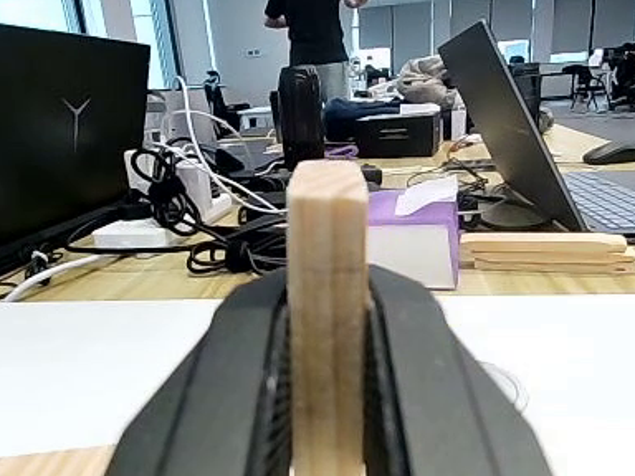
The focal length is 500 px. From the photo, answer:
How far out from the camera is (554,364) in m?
0.29

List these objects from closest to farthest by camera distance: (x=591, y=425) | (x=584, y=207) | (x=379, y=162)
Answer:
1. (x=591, y=425)
2. (x=584, y=207)
3. (x=379, y=162)

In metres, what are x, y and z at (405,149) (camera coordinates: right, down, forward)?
(0.218, -0.217, 1.233)

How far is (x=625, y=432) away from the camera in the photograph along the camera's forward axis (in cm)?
22.9

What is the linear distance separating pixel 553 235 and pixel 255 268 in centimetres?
27.7

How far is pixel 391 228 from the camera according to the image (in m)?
0.42

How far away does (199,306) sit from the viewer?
0.41 metres

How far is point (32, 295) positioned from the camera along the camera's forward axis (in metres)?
0.49

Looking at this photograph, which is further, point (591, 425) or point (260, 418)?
point (591, 425)

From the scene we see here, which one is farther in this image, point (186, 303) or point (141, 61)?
point (141, 61)

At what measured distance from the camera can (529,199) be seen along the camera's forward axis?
67.2 centimetres

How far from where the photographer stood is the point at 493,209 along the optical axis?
0.66 m

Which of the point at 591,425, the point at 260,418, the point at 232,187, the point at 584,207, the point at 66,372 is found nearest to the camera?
the point at 260,418

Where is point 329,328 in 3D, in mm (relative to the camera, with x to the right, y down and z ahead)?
(2, 15, 80)

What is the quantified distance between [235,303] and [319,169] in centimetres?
2.9

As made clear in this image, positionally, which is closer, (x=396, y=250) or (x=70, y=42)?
(x=396, y=250)

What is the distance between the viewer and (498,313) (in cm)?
35.5

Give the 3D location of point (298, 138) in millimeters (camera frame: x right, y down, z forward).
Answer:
(-40, -212, 1071)

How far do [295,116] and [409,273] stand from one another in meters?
0.71

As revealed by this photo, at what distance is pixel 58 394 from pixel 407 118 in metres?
1.07

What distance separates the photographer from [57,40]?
22.95 inches
